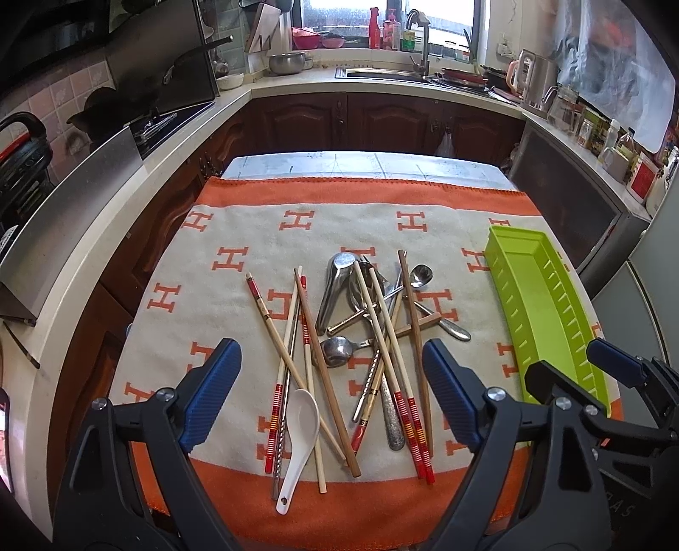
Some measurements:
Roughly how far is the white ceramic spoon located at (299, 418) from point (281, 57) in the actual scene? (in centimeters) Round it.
roughly 124 cm
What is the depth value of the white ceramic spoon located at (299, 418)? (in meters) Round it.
roughly 0.21 m
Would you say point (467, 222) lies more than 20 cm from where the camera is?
yep
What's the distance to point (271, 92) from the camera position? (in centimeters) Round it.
roughly 75 cm
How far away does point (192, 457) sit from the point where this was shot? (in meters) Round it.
roughly 0.17 m
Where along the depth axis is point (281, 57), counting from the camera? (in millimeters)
roughly 850 mm
